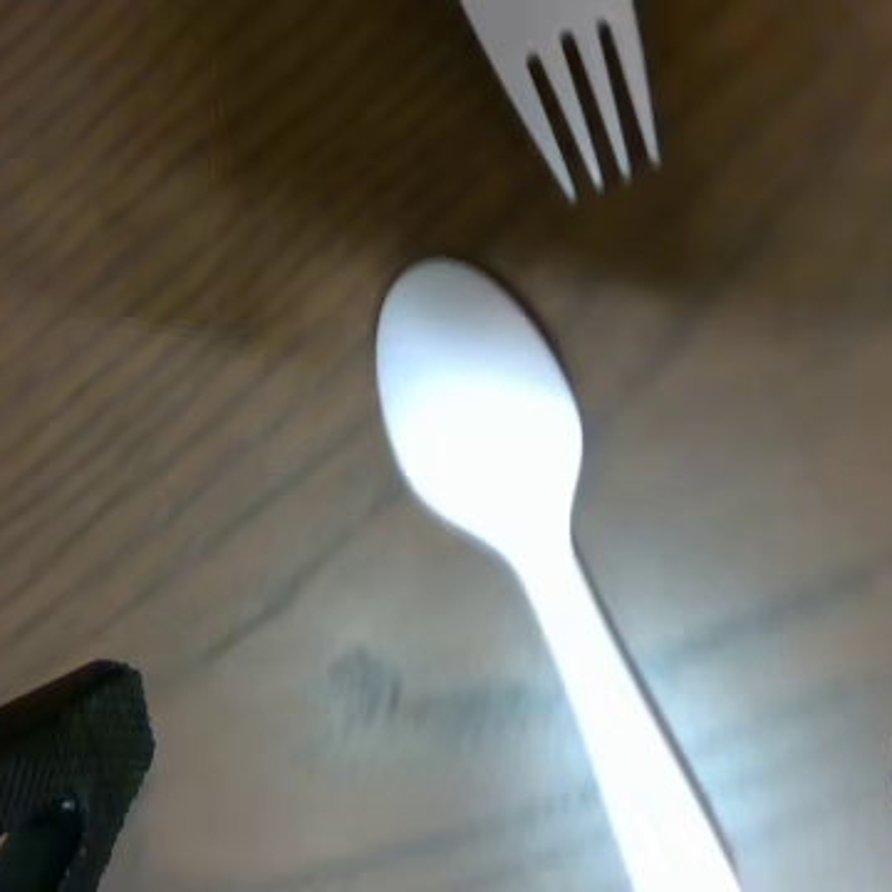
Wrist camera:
**Shift needed to aim at the white utensil near (479, 400), excluding any forward motion? No need to be exact.**
0.01 meters to the left, 0.02 meters up

**how far forward along the gripper's axis is the white utensil near (479, 400) relative to the finger tips
No need to be exact.**
0.06 meters

